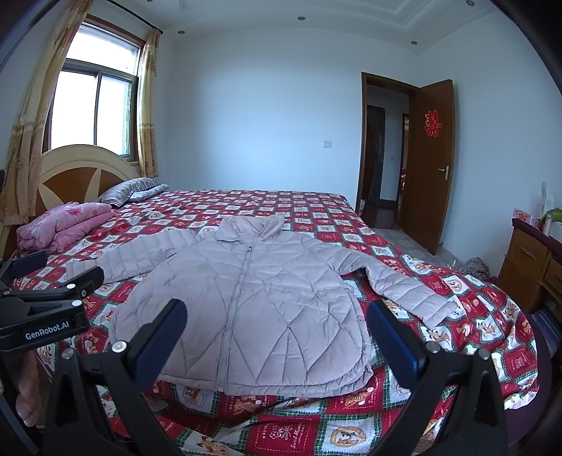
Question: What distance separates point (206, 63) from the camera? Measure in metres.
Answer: Point (206, 63) appears at a camera distance of 1.924 metres.

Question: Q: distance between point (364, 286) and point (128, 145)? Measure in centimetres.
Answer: Point (364, 286) and point (128, 145) are 242.6 centimetres apart.

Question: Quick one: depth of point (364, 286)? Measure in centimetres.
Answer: Point (364, 286) has a depth from the camera of 51.1 centimetres.

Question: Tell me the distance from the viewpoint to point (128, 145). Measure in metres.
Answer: The estimated depth of point (128, 145) from the camera is 1.725 metres.

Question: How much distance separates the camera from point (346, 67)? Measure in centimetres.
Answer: The depth of point (346, 67) is 187.8 centimetres.

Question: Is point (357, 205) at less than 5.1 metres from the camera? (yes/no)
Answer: Yes

